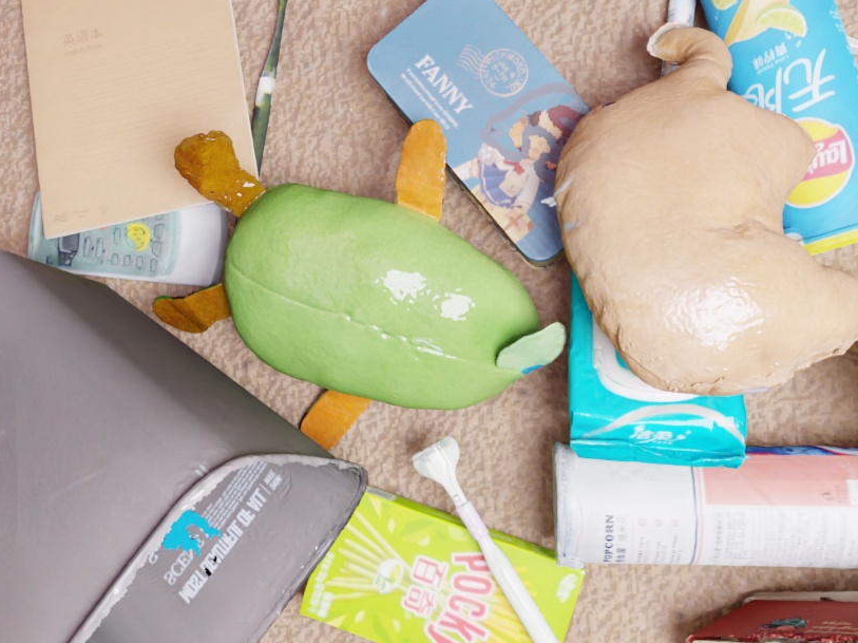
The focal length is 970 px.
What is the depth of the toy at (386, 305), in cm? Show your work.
Opposite edges: (166, 323), (561, 323)
True span ~ 23.8 cm
Span in pixels = 561 - 166 = 395 px
Distance from the camera = focal length * true span / span in pixels = 970 * 23.8 / 395 = 58.4 cm
